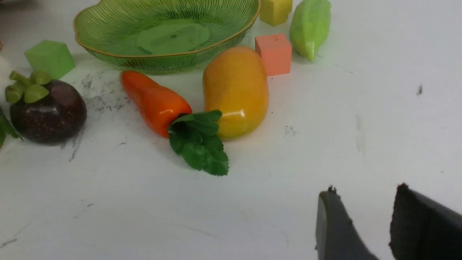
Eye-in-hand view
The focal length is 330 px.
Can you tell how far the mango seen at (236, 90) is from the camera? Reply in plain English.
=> The distance from the camera to the mango seen at (236, 90) is 28.9 cm.
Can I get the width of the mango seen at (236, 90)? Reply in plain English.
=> The mango seen at (236, 90) is roughly 6.2 cm across.
